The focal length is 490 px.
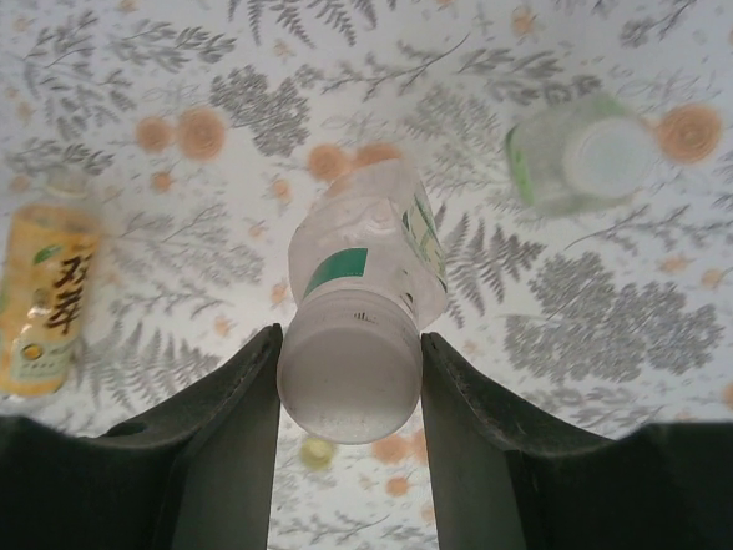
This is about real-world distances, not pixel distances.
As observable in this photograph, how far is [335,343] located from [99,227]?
37.6cm

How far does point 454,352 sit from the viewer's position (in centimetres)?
12.2

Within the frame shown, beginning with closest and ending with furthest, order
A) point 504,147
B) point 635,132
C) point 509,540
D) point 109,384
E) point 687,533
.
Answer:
1. point 687,533
2. point 509,540
3. point 635,132
4. point 504,147
5. point 109,384

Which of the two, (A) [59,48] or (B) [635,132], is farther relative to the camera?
(A) [59,48]

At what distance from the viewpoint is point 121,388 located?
46.2 cm

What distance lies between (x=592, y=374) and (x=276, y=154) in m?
0.305

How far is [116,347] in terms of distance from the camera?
0.451 metres

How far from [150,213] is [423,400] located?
0.352 meters

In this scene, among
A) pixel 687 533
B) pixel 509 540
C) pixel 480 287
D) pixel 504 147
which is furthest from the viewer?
pixel 480 287

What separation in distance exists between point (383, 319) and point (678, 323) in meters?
0.330

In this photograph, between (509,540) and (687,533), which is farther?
(509,540)

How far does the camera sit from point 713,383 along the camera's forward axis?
374mm

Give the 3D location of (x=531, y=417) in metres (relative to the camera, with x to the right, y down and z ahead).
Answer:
(0.028, 0.024, 0.082)

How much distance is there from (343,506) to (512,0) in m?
0.437

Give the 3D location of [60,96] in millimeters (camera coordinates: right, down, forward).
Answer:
(-257, -149, 404)

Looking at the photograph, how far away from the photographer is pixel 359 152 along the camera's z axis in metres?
0.376

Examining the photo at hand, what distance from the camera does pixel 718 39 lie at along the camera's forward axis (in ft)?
1.060

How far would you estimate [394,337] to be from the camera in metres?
0.130

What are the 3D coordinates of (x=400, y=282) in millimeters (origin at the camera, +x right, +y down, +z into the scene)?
(12, 3, 166)

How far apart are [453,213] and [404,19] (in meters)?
0.144

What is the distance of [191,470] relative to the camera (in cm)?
6.4

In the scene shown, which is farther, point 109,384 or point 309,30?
point 109,384

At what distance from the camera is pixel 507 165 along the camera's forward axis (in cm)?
36.0
